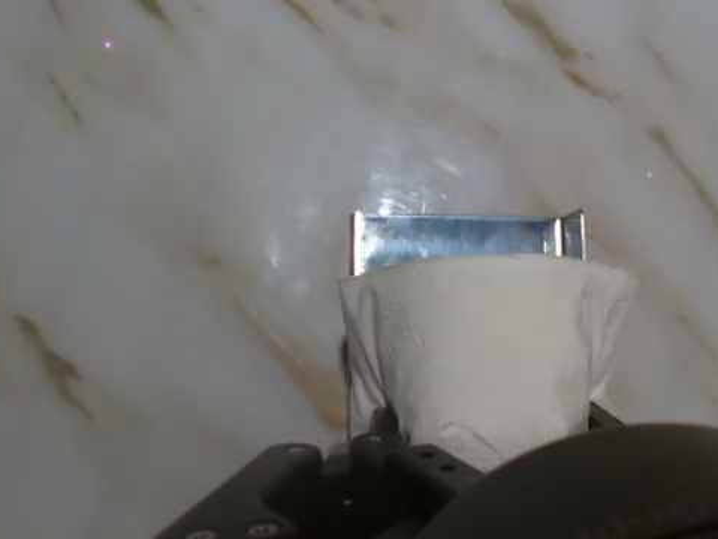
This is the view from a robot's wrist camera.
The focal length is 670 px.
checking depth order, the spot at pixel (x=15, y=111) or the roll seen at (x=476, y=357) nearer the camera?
roll seen at (x=476, y=357)
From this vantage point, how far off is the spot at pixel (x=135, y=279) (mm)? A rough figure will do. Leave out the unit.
305
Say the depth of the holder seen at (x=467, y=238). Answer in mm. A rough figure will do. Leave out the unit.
299
